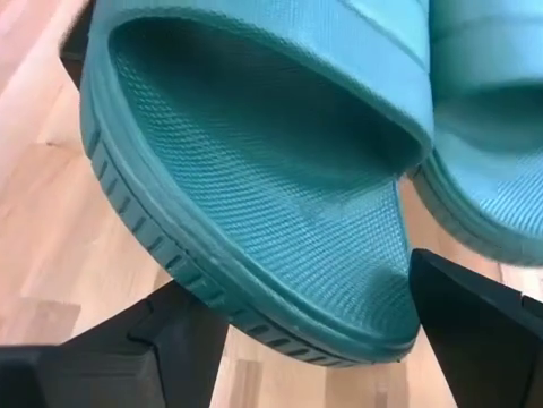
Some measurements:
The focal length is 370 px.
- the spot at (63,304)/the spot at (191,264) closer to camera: The spot at (191,264)
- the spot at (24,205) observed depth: 29.8 cm
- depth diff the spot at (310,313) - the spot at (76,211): -21.8 cm
